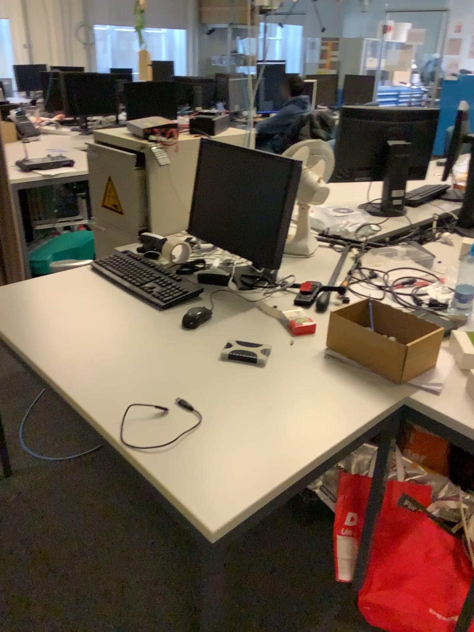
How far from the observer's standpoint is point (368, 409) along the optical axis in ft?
3.85

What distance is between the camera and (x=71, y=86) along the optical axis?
4598mm

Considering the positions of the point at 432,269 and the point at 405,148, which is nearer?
the point at 432,269

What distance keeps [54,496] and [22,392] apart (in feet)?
2.26

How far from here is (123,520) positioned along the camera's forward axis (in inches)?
69.9

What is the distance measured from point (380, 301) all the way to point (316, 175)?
613 millimetres

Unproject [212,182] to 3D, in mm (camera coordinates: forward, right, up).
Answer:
(1801, -82, 436)

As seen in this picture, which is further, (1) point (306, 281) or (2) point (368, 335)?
(1) point (306, 281)

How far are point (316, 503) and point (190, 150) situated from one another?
1.42m

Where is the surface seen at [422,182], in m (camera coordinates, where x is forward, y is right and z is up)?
(3.06, 1.09, 0.74)

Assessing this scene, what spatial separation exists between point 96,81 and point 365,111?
296 cm

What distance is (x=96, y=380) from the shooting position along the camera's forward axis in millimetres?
1235

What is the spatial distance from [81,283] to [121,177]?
23.3 inches

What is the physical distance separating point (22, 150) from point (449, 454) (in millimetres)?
2862

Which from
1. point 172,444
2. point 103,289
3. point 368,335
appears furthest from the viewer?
point 103,289

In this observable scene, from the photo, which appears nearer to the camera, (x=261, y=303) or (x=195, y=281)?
(x=261, y=303)

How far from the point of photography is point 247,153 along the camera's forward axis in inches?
66.2

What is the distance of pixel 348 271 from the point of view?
6.35 feet

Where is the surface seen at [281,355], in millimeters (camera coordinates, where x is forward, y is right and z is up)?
(1370, 119, -122)

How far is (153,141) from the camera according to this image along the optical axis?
2.13 m

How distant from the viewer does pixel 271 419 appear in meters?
1.13

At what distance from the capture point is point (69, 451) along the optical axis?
2053 millimetres

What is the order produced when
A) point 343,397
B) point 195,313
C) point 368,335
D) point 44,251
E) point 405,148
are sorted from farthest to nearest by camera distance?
1. point 44,251
2. point 405,148
3. point 195,313
4. point 368,335
5. point 343,397
